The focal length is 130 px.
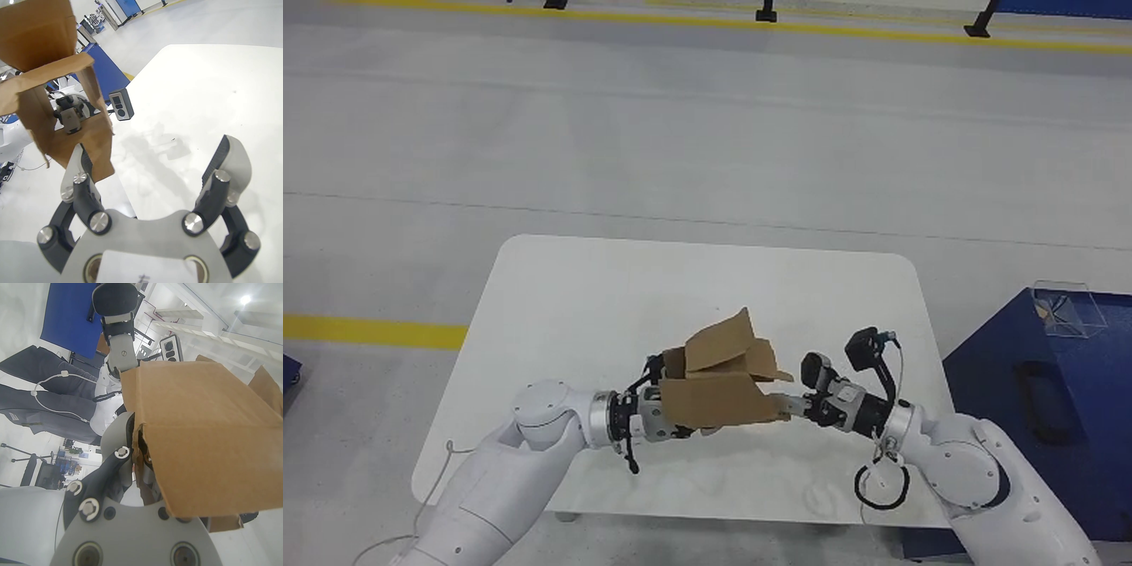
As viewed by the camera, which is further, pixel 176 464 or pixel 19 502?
pixel 19 502

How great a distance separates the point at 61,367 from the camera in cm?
72.7

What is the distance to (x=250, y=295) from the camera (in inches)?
151.03

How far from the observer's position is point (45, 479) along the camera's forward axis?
219.9cm

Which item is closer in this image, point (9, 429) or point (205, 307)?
point (9, 429)

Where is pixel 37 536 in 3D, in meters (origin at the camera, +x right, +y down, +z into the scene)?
(-0.246, 0.264, 0.272)

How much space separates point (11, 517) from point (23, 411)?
1.734ft

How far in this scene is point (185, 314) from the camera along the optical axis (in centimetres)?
580.7

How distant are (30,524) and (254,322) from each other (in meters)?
7.35

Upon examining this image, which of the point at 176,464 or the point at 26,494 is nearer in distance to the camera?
the point at 176,464

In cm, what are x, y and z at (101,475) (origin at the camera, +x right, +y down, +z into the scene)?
(-2.3, 3.0, 7.3)

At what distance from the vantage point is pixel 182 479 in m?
0.06

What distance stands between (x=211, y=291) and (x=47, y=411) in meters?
6.71

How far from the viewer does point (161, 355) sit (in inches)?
10.09

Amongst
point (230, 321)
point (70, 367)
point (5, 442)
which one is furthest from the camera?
point (230, 321)

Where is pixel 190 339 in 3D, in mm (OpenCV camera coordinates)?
(2504, -4315, 6407)

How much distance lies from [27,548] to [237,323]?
24.814ft

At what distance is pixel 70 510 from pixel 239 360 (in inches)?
265.18

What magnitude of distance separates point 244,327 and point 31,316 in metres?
7.29

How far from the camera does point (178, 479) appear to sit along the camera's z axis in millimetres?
62

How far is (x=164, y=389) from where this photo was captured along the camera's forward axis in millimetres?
105

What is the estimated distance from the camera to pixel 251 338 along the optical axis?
175.48 inches

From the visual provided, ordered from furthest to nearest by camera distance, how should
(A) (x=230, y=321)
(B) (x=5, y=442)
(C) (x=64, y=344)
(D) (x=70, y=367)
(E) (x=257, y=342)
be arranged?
(A) (x=230, y=321) → (E) (x=257, y=342) → (B) (x=5, y=442) → (D) (x=70, y=367) → (C) (x=64, y=344)
